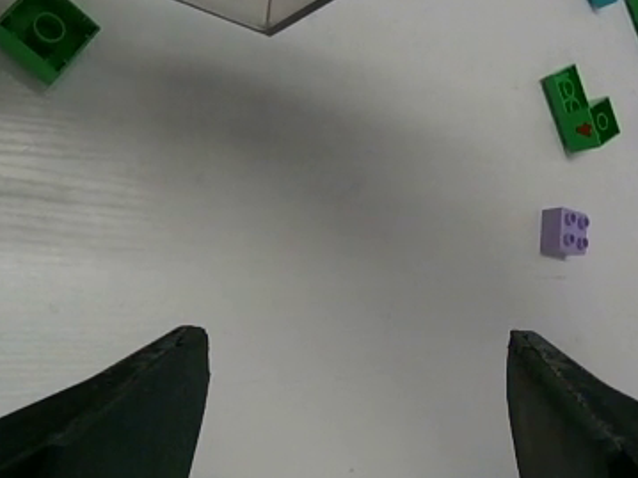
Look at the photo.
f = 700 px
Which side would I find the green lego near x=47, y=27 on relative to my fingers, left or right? Left, that's it.
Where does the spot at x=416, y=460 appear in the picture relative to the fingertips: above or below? The spot at x=416, y=460 appears below the fingertips in the picture.
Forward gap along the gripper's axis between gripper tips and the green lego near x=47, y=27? Estimated 196 millimeters.
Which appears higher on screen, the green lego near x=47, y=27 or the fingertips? In the picture, the green lego near x=47, y=27 appears higher than the fingertips.
